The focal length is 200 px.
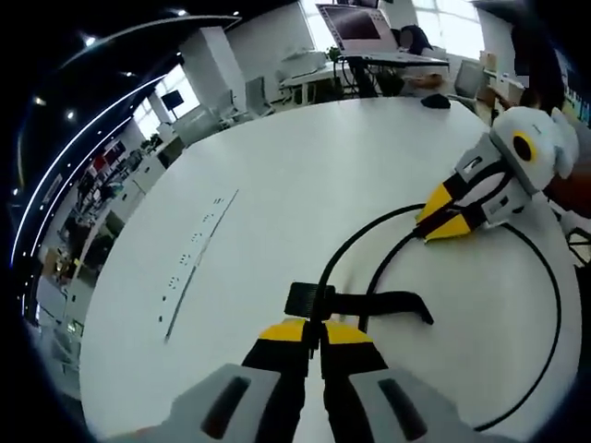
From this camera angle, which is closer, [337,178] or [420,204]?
[420,204]

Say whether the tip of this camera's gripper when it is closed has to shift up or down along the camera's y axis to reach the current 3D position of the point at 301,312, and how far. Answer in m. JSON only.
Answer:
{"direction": "down", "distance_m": 0.031}

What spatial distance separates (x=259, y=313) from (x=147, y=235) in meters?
0.414

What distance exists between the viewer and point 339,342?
0.076 meters

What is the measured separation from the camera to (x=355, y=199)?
0.247 meters

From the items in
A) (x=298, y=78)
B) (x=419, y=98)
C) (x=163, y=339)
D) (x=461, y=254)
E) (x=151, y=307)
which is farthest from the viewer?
(x=298, y=78)

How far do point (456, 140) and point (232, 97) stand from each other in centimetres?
329.4

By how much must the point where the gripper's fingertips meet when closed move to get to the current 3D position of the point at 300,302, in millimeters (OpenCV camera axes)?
(-7, 23, 56)

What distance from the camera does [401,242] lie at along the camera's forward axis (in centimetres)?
18.5

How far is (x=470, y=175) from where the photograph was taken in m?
0.140

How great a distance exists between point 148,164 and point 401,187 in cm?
233.1

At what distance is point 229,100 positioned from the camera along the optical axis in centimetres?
244.6

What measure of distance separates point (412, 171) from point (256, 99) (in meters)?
2.056

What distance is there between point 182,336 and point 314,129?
48.2cm

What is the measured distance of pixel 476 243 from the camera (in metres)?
0.157

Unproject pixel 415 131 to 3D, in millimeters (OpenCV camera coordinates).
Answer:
(213, -195, 322)

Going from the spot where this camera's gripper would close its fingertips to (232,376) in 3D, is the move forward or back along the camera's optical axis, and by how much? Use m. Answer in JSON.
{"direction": "back", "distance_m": 0.077}

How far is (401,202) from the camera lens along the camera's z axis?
8.77 inches

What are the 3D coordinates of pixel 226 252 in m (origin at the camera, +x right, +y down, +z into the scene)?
(-0.116, 0.035, 0.251)

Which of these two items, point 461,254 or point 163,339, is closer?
point 461,254

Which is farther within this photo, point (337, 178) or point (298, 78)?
point (298, 78)

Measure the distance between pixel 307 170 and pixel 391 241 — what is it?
7.48 inches

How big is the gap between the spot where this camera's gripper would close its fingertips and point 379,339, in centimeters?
7.7

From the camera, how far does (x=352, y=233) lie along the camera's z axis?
215 mm

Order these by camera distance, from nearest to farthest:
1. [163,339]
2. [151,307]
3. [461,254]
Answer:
[461,254], [163,339], [151,307]

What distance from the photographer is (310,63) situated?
1457 mm

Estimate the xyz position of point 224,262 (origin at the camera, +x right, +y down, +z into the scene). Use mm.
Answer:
(-114, 47, 240)
